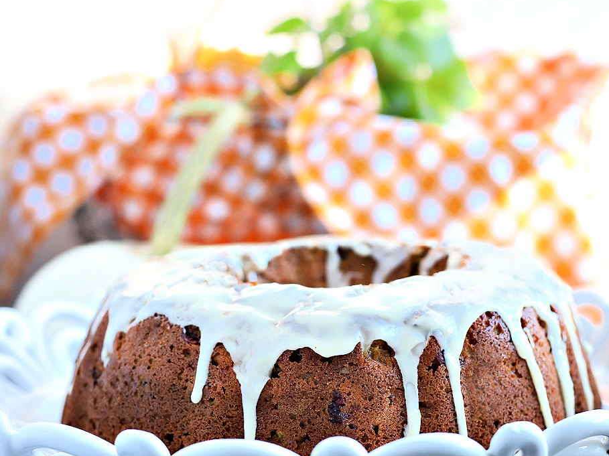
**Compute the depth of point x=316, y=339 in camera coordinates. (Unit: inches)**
The depth is 24.6 in.

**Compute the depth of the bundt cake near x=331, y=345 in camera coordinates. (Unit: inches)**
The depth is 24.6 in.

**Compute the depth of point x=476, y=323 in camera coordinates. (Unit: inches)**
The depth is 25.7 in.

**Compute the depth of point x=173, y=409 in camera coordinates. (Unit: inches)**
The depth is 25.6 in.

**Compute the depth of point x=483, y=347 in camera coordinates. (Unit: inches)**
The depth is 25.7 in.

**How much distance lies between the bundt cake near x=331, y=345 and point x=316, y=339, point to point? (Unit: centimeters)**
Estimated: 0.7 cm.

